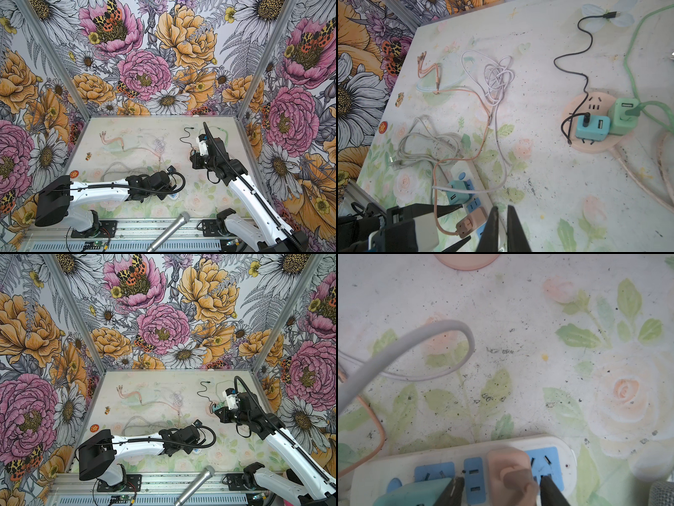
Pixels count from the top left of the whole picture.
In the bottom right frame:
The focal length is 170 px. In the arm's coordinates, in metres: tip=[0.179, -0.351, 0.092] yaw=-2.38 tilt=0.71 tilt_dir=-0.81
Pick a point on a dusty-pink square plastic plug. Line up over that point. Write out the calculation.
Dusty-pink square plastic plug: at (506, 463)
Spot straight below the gripper: (500, 489)
Error right in the picture ≈ 0.004 m
Error up in the picture ≈ 0.013 m
Picture right, in the arm's axes = (cos(yaw), sin(yaw)) = (cos(-2.38), sin(-2.38)) = (-0.724, -0.690)
Picture up, in the arm's axes = (-sin(yaw), cos(yaw)) = (0.690, -0.724)
Move = error right × picture right + error up × picture up = 0.004 × (-0.724, -0.690) + 0.013 × (0.690, -0.724) = (0.006, -0.012) m
Goal = tip + move = (0.179, -0.351) + (0.006, -0.012) = (0.185, -0.363) m
Distance to move = √(0.006² + (-0.012)²) = 0.013 m
Lined up already (within 0.02 m)? 0.013 < 0.02, so yes
